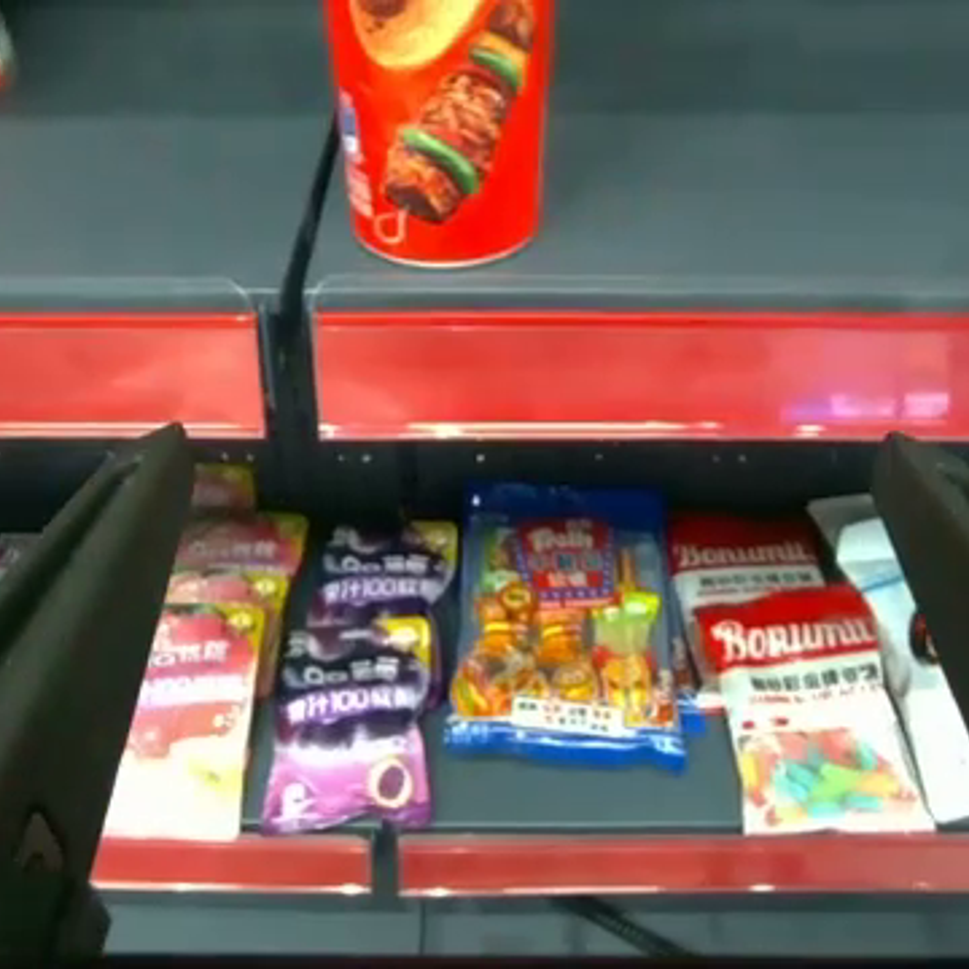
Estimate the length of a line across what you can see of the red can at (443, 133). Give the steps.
Actual size ≈ 6.1 cm
Edge pixels: (343, 133), (542, 133)
Apparent size = 542 - 343 = 199 px
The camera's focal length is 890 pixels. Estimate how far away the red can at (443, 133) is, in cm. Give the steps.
Depth = focal length × actual size / apparent size = 890 × 6.1 / 199 = 27.3 cm
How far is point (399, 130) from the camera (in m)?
0.260
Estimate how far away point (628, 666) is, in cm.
61.9
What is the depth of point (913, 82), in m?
0.398
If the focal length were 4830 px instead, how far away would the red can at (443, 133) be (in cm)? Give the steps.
Depth = focal length × actual size / apparent size = 4830 × 6.1 / 199 = 148.1 cm
